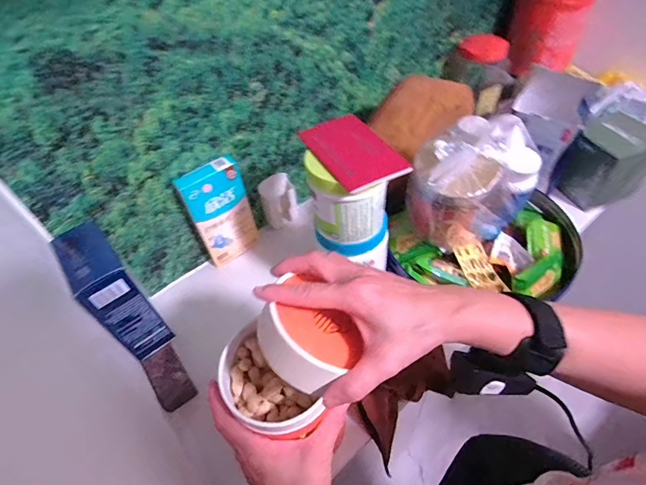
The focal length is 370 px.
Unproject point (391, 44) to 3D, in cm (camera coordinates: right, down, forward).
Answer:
(12.3, -35.6, 67.0)

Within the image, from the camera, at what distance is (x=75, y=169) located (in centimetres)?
44.5

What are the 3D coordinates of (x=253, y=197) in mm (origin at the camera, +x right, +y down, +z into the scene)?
(-123, -81, 661)

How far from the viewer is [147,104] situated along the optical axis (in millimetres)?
461

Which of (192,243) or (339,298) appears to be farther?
(192,243)

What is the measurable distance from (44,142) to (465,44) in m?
0.73

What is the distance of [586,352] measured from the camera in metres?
0.28

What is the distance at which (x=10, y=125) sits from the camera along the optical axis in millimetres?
382

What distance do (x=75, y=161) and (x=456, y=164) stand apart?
0.45m

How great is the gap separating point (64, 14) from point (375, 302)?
0.41 m

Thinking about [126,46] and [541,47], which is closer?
[126,46]

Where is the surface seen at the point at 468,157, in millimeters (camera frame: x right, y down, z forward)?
(173, -101, 443)

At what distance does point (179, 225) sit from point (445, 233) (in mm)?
402

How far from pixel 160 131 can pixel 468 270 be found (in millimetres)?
454

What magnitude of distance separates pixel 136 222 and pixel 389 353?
43.4cm

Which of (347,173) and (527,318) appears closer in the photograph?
(527,318)

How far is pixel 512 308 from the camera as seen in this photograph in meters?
0.29

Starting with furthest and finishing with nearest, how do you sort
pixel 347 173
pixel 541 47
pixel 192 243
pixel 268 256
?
pixel 541 47, pixel 268 256, pixel 192 243, pixel 347 173

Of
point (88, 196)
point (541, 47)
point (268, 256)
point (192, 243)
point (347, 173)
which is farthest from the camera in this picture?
point (541, 47)

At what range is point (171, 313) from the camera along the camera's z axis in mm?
589

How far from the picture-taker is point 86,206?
0.48 meters

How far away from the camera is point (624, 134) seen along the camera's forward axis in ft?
2.04

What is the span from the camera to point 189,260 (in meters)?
0.65
